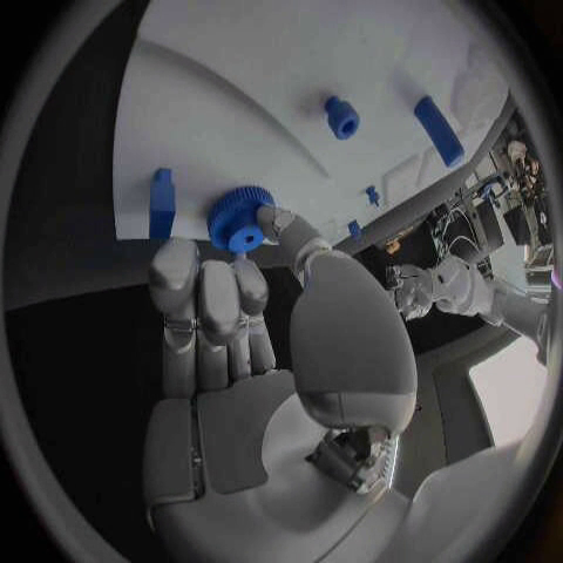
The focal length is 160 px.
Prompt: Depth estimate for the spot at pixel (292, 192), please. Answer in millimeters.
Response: around 130mm

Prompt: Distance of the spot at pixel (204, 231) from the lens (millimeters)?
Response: around 132mm

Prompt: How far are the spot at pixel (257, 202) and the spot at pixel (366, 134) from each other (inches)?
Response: around 4in

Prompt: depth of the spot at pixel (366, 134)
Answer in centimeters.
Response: around 8cm

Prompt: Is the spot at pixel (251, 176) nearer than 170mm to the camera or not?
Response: yep

